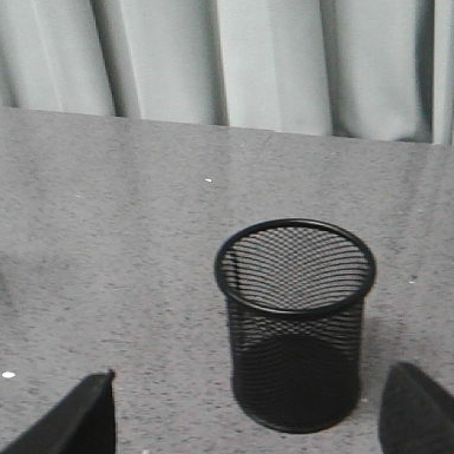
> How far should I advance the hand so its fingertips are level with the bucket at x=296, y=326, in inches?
6.5 in
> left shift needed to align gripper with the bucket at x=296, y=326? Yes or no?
No
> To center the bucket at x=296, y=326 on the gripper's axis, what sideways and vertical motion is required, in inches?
Right: 1.0 in, down: 2.7 in
